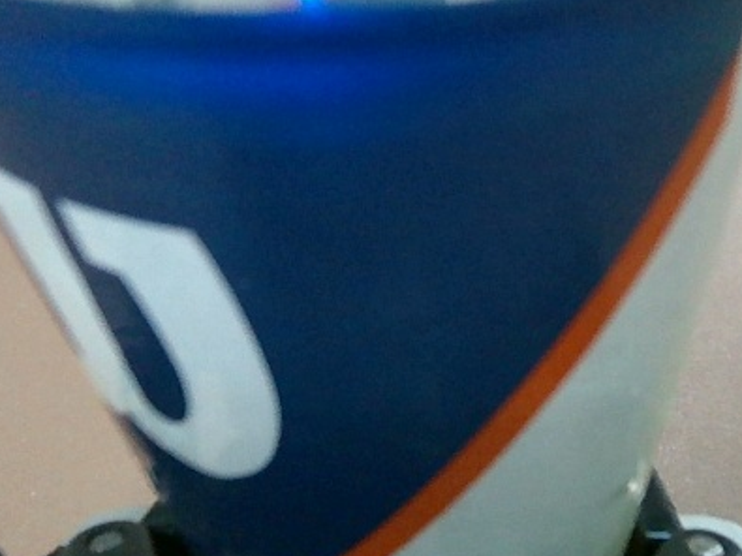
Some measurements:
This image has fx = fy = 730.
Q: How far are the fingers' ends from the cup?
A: 11.9 centimetres
